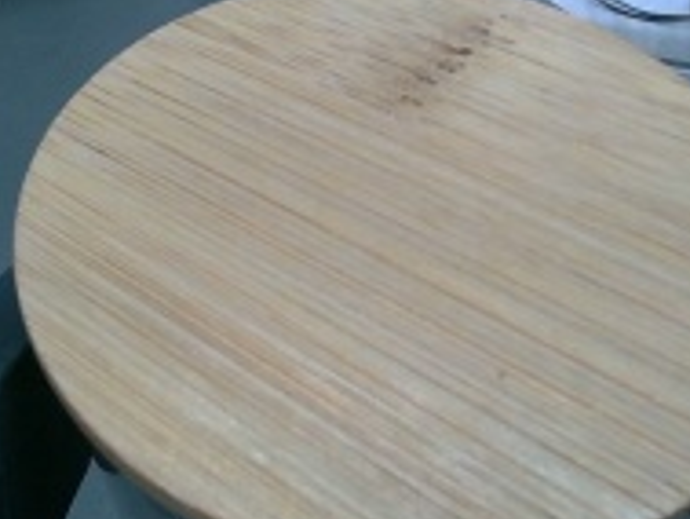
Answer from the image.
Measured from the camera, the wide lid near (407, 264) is 57 millimeters away.
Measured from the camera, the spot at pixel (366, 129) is 65 millimeters away.
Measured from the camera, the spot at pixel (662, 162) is 64 millimeters away.
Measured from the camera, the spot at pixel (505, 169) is 63 millimeters away.
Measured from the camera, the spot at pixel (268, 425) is 48 millimeters away.
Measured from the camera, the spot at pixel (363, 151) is 63 millimeters away.
